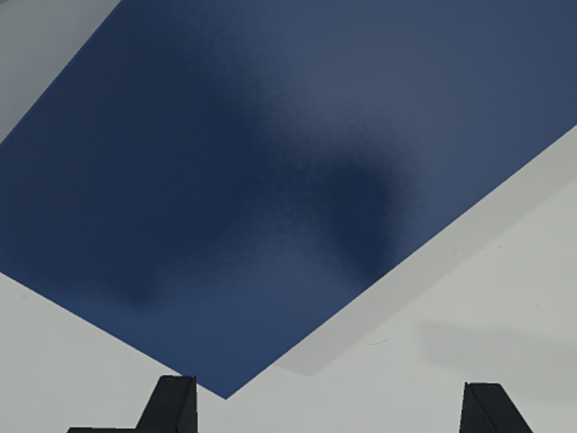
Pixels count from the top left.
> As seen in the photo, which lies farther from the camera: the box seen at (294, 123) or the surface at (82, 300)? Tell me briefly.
The surface at (82, 300), I'd say.
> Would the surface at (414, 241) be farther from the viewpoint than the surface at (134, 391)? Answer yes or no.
no
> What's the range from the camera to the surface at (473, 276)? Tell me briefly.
21.2 centimetres or so.
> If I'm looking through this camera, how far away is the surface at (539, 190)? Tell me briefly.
I'd say 19.3 centimetres.
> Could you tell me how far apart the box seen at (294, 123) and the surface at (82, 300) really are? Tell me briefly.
~9.3 centimetres
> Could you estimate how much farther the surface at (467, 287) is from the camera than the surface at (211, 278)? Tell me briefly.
Around 5.2 centimetres deeper.
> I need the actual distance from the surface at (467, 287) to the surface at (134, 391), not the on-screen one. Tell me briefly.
Around 16.1 centimetres.
